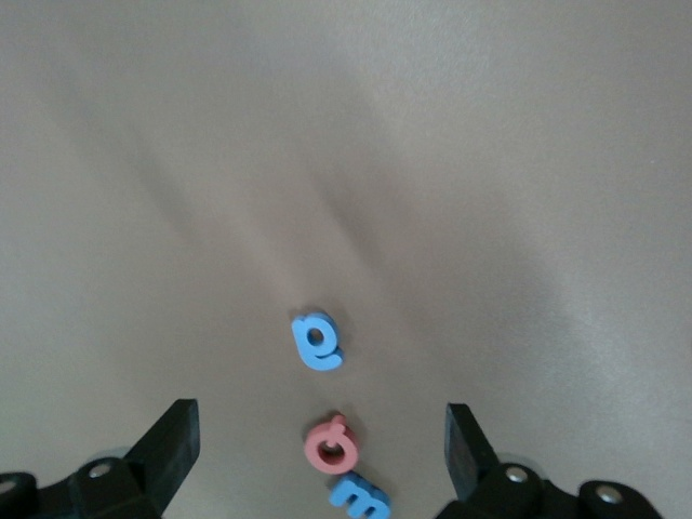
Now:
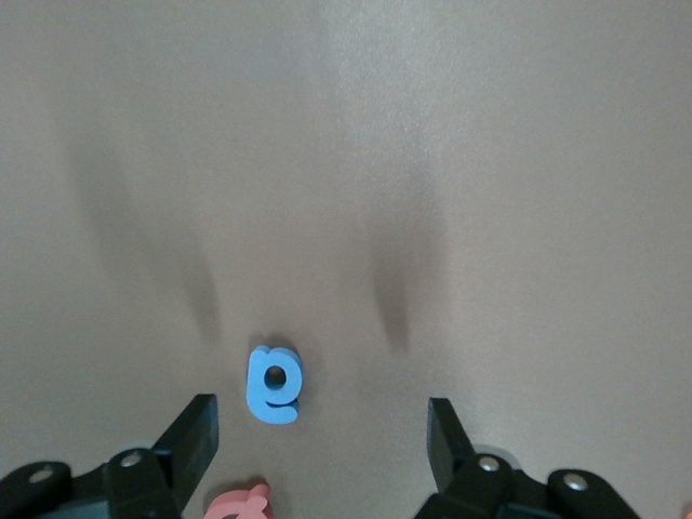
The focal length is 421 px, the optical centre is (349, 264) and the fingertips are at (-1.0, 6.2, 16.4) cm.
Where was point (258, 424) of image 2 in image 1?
[316, 372]
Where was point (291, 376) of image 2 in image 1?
[327, 333]
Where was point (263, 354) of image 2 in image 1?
[300, 322]
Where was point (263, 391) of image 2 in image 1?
[310, 349]
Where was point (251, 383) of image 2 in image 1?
[299, 345]
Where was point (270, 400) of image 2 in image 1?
[318, 354]
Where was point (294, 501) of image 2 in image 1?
[365, 421]
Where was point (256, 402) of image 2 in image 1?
[308, 357]
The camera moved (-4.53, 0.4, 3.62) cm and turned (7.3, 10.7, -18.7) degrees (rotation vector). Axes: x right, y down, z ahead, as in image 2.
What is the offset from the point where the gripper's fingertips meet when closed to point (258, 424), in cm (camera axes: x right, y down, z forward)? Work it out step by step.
Same point in image 1: (316, 372)
Lens distortion: small
With the camera's turn undone = (316, 372) rotated by (-7.3, -10.7, 18.7) degrees = (188, 405)
Parallax in x = 188 - 258 = -70 px
Pixels from centre = 188 - 349 = -161 px
Depth = (focal length · move right - pixels from centre · move ahead) / parallax = (421 · (-4.53) - (-161) · 3.62) / (-70) = (-1907.13 - (-582.82)) / (-70) = -1324.31 / (-70) = 18.9 cm
Right of the camera = (x - centre x) · depth / focal length = (258 - 349) · 18.9 / 421 = -4.1 cm
Down from the camera = (y - centre y) · depth / focal length = (424 - 264) · 18.9 / 421 = 7.2 cm
Offset = (right, down, depth) - fingertips = (-4.1, 7.2, 18.9) - (-1.0, 6.2, 16.4) = (-3.1, 1.0, 2.5) cm
Between the fingers? no
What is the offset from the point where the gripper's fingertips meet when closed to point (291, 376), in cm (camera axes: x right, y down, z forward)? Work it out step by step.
Same point in image 1: (327, 333)
Lens distortion: small
With the camera's turn undone = (327, 333) rotated by (-7.3, -10.7, 18.7) degrees = (214, 367)
Parallax in x = 214 - 291 = -77 px
Pixels from centre = 214 - 349 = -135 px
Depth = (focal length · move right - pixels from centre · move ahead) / parallax = (421 · (-4.53) - (-135) · 3.62) / (-77) = (-1907.13 - (-488.7)) / (-77) = -1418.43 / (-77) = 18.4 cm
Right of the camera = (x - centre x) · depth / focal length = (291 - 349) · 18.4 / 421 = -2.5 cm
Down from the camera = (y - centre y) · depth / focal length = (376 - 264) · 18.4 / 421 = 4.9 cm
Offset = (right, down, depth) - fingertips = (-2.5, 4.9, 18.4) - (-1.0, 6.2, 16.4) = (-1.5, -1.3, 2.0) cm
Between the fingers? no
